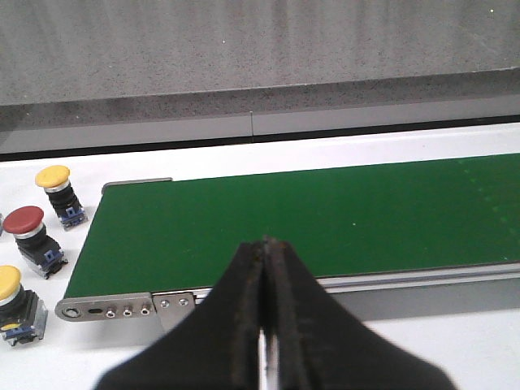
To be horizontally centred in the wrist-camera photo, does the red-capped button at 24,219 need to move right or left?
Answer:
right
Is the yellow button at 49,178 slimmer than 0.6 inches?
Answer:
no
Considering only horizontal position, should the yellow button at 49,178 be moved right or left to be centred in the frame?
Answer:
right
